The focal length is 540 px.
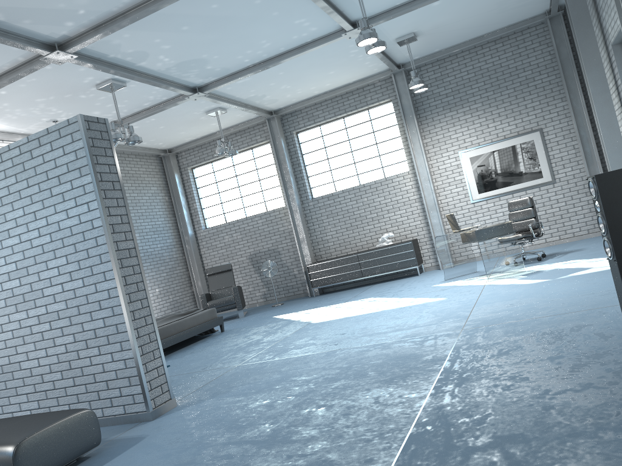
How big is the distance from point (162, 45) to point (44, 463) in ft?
17.4

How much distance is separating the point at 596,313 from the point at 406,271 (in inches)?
261

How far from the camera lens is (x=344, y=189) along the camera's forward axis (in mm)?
11379

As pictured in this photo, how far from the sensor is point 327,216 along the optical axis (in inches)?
447

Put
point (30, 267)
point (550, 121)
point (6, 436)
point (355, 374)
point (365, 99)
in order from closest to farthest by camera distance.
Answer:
point (6, 436), point (355, 374), point (30, 267), point (550, 121), point (365, 99)

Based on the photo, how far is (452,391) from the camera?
10.5 ft

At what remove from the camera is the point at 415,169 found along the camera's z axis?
33.7ft

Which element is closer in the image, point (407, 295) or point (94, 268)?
point (94, 268)

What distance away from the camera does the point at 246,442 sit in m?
3.18

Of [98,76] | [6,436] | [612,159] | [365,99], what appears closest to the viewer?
[6,436]

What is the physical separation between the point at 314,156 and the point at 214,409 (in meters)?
8.09

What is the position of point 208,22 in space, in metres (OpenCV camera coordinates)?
(-1.25, -2.58, 6.60)

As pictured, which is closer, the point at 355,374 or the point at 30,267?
the point at 355,374

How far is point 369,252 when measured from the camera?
1050cm

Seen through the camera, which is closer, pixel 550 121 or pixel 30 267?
pixel 30 267

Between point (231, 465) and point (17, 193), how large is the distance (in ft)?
10.3

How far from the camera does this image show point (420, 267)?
10683 mm

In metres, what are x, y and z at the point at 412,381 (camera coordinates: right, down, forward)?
(0.68, 0.99, 3.59)

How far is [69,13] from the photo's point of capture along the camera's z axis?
221 inches

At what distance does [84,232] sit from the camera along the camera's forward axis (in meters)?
4.36

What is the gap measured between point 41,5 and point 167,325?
437 cm

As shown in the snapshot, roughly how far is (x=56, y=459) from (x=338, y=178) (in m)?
8.71

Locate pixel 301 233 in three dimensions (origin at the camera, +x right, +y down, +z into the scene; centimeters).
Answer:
(-20, 2, 1137)
